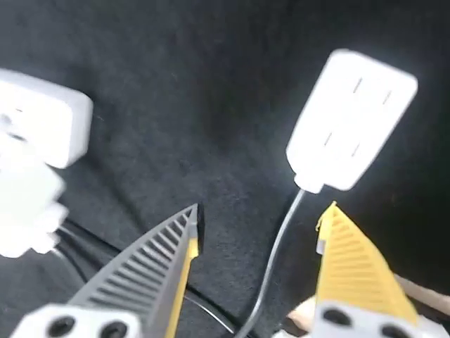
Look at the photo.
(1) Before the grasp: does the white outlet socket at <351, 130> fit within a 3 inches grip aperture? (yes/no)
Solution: yes
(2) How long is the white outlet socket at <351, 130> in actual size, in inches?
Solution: about 2.2 inches
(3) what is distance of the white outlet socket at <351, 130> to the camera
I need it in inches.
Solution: about 4.7 inches
